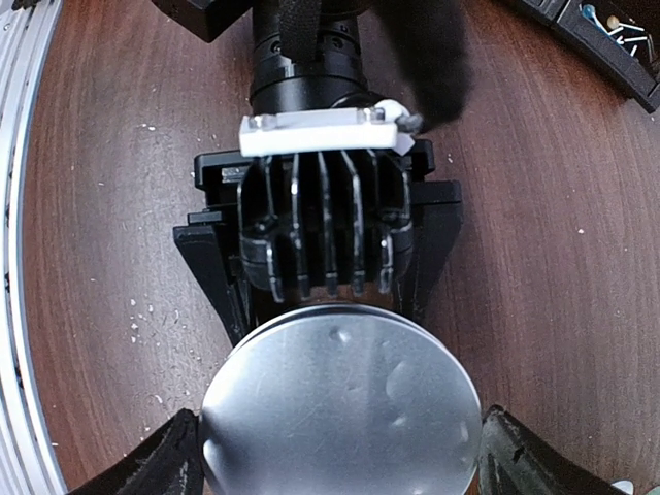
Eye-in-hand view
> from the fingertips, is the metal lid under 4 centimetres away
A. Yes
B. No
A.
